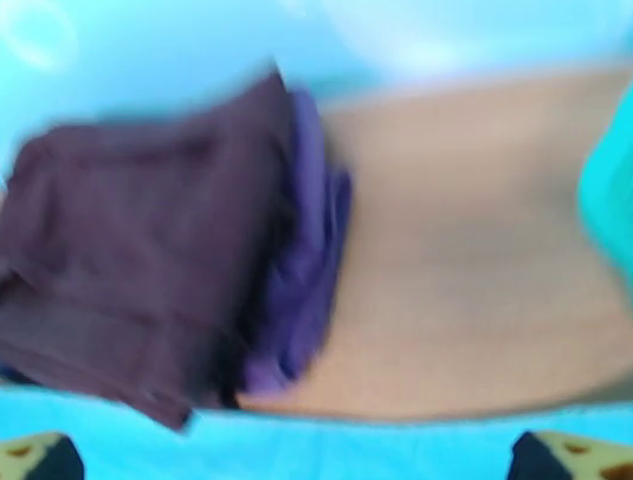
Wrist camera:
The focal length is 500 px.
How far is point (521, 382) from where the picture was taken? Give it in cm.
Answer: 24.6 centimeters
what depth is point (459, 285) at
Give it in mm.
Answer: 291 millimeters
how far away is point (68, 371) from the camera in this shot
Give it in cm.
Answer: 27.1 centimeters
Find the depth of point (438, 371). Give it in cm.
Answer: 26.8 centimeters
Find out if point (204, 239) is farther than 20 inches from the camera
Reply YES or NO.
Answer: NO
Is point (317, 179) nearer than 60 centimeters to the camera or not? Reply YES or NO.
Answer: YES
